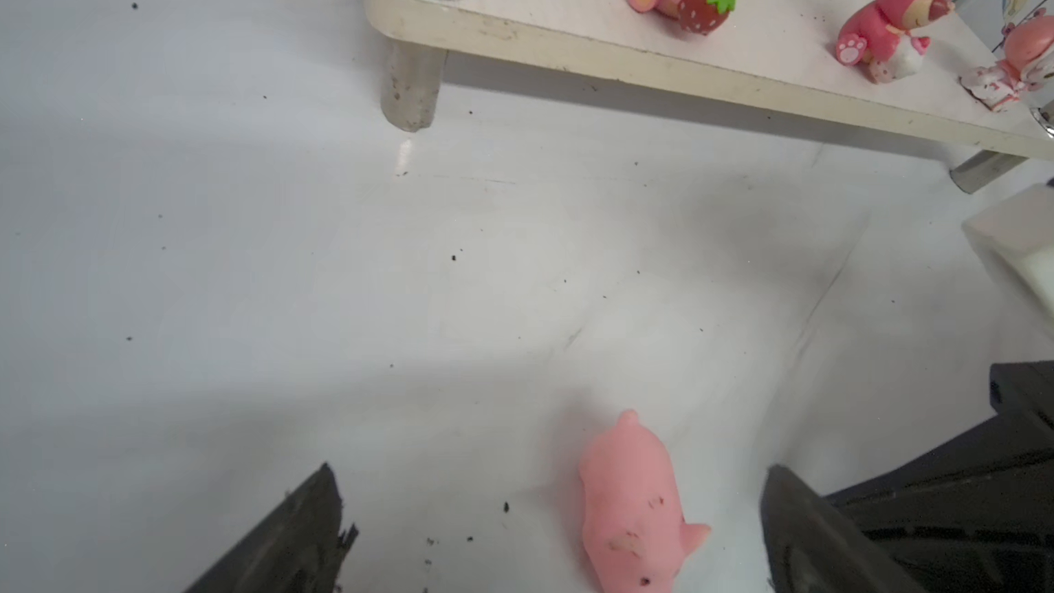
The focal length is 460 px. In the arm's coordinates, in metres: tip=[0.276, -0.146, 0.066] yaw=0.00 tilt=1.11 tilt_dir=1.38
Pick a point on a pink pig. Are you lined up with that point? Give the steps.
Pink pig: at (628, 517)
Where the gripper would land if lowered vertically: (476, 527)
Gap right in the picture ≈ 0.036 m
Gap up in the picture ≈ 0.001 m
Picture right, in the arm's axes = (cos(yaw), sin(yaw)) = (cos(0.00), sin(0.00)) = (1.000, 0.000)
Picture up, in the arm's axes = (-sin(yaw), cos(yaw)) = (0.000, 1.000)
Move = gap right × picture right + gap up × picture up = 0.036 × (1.000, 0.000) + 0.001 × (0.000, 1.000) = (0.036, 0.001) m
Goal = tip + move = (0.276, -0.146) + (0.036, 0.001) = (0.312, -0.145) m
Distance to move = √(0.036² + 0.001²) = 0.036 m
Lined up (within 0.02 m)? 0.036 ≥ 0.02, so no
